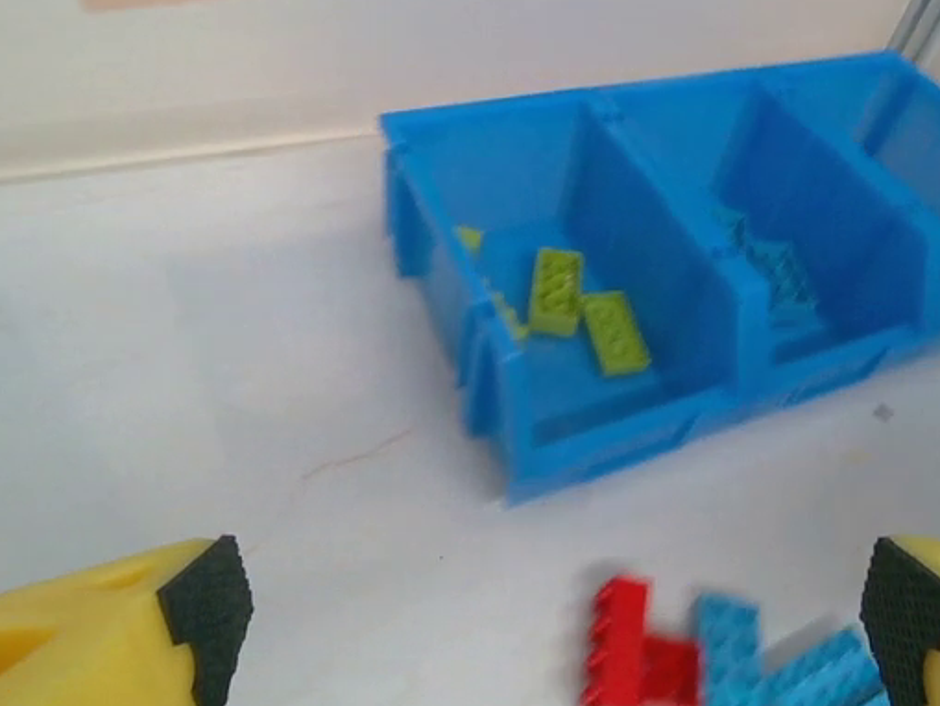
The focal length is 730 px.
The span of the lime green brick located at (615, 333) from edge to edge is 3 centimeters.
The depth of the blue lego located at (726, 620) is 37 centimeters.
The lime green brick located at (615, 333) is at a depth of 49 centimeters.
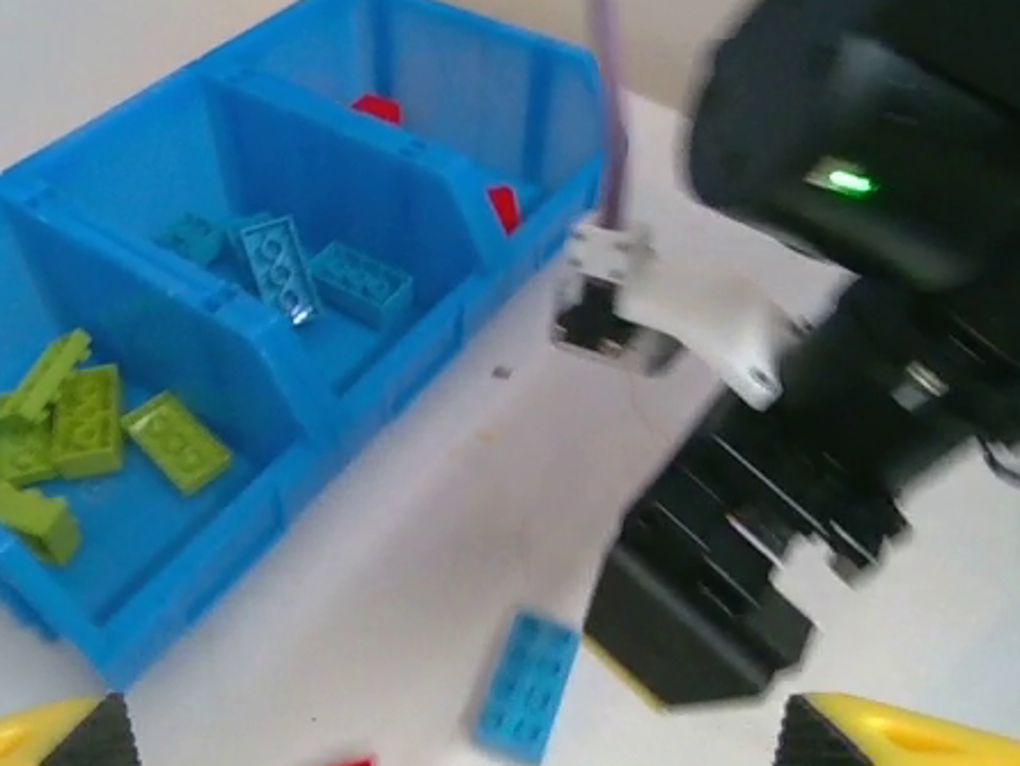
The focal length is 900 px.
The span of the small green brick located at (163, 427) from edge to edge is 3 centimeters.
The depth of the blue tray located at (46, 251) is 49 centimeters.
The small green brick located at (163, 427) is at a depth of 50 centimeters.
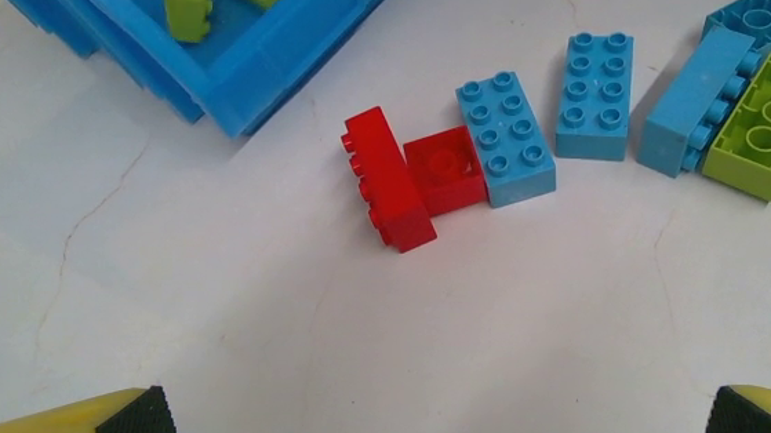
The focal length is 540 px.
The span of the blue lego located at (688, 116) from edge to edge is 3 centimeters.
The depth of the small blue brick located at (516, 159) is 25 centimeters.
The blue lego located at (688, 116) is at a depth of 22 centimeters.
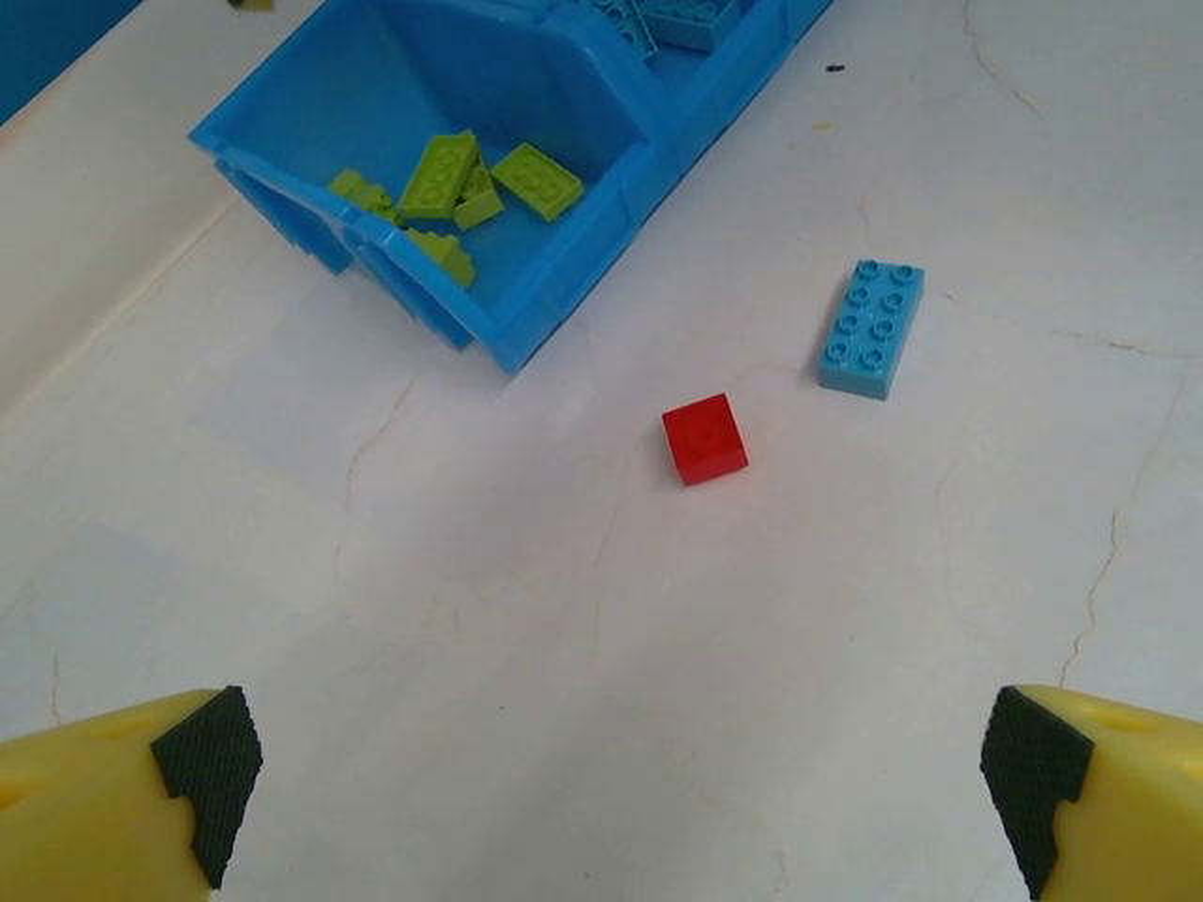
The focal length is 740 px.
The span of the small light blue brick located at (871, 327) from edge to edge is 3 centimeters.
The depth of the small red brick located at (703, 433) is 34 centimeters.
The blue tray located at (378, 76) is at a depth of 48 centimeters.
